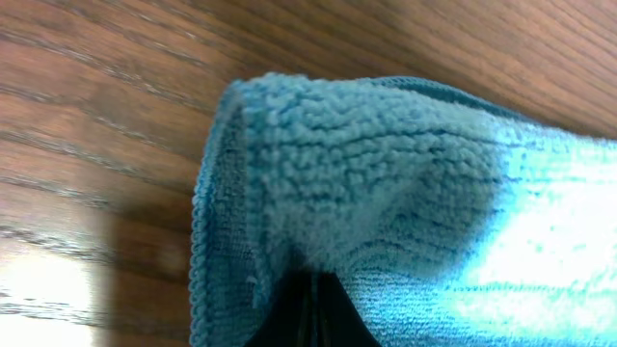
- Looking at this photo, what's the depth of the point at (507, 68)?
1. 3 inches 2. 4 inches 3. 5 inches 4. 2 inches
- 3. 5 inches
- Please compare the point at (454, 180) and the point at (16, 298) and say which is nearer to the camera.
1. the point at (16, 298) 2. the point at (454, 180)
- 1. the point at (16, 298)
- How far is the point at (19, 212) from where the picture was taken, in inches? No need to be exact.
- 3 inches
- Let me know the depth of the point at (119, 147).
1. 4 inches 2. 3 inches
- 2. 3 inches
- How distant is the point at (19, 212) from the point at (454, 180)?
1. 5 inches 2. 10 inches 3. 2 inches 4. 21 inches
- 1. 5 inches
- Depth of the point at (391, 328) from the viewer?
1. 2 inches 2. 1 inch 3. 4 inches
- 3. 4 inches
